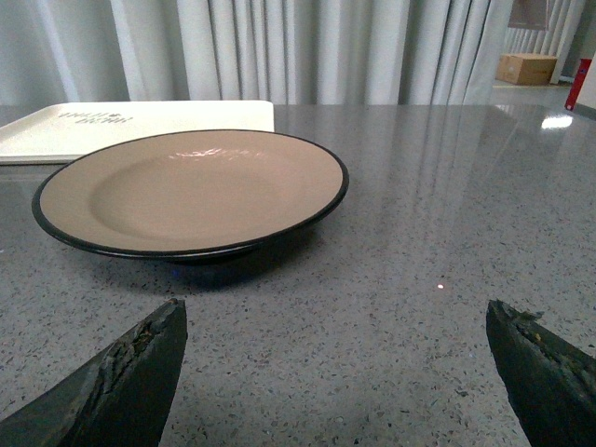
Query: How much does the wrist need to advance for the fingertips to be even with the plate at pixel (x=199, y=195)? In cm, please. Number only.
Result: 21.9
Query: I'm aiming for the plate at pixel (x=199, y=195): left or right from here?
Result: left
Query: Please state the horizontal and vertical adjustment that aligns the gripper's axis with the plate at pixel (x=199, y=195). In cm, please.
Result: left by 9.5; down by 6.8
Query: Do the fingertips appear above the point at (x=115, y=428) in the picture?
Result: yes
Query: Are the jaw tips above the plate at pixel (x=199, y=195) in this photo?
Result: no
